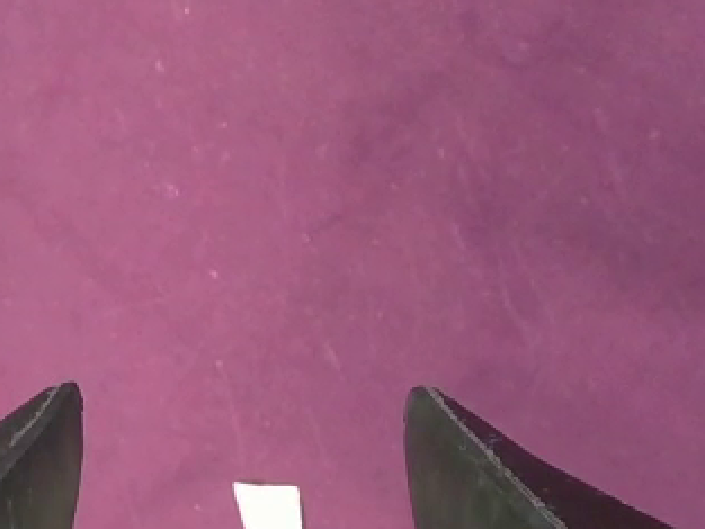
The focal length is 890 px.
Nearer to camera: pixel x=652, y=300, or pixel x=201, y=302?
The nearer one is pixel x=652, y=300.
closer to camera: pixel x=68, y=446 or pixel x=210, y=392?
That would be pixel x=68, y=446.
Between pixel x=453, y=527 and pixel x=61, y=172, what's closest to the camera?
That's pixel x=453, y=527.
In this picture, how far from the camera is pixel x=264, y=176? Answer in centimetres.
25.6 cm or so.
